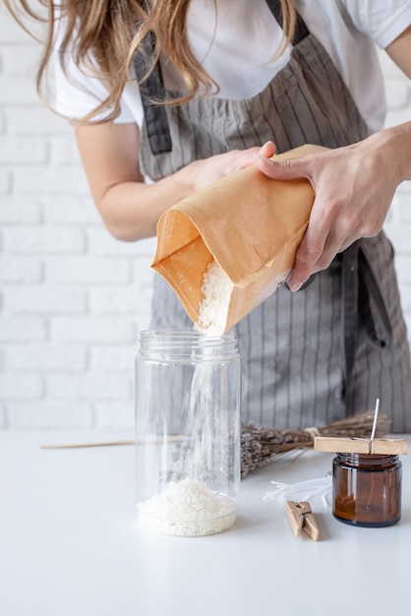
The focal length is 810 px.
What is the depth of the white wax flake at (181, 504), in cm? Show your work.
Edge pixels: (137, 507), (237, 507)
True size ≈ 9.9 cm
Size in pixels = 237 - 137 = 100 px
Distance = focal length * true size / size in pixels = 810 * 9.9 / 100 = 80.2 cm
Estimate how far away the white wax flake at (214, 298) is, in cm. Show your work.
Edge pixels: (218, 264), (208, 335)
True size ≈ 7.7 cm
Size in pixels = sqrt((218 - 208)^2 + (335 - 264)^2) = 72 px
Distance = focal length * true size / size in pixels = 810 * 7.7 / 72 = 86.6 cm
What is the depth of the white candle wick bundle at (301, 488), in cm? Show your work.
Edge pixels: (263, 496), (330, 498)
True size ≈ 7.6 cm
Size in pixels = sqrt((330 - 263)^2 + (498 - 496)^2) = 67 px
Distance = focal length * true size / size in pixels = 810 * 7.6 / 67 = 91.9 cm
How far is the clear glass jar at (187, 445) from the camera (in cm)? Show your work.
Edge pixels: (190, 329), (190, 537)
True size ≈ 22.5 cm
Size in pixels = 537 - 329 = 208 px
Distance = focal length * true size / size in pixels = 810 * 22.5 / 208 = 87.6 cm
